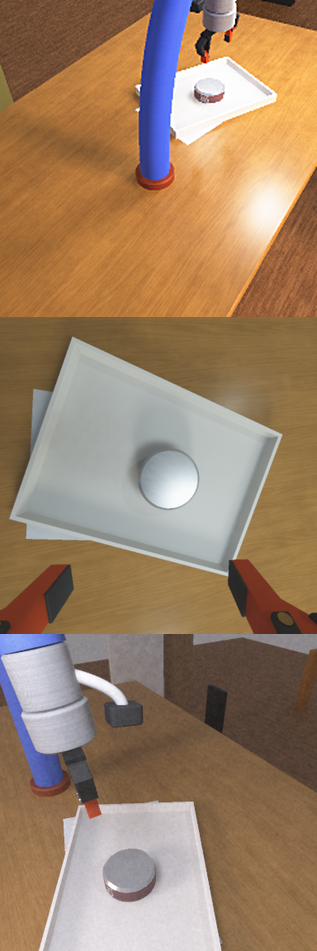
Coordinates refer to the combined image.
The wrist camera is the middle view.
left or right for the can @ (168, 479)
Right

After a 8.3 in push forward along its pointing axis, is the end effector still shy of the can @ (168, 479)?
No

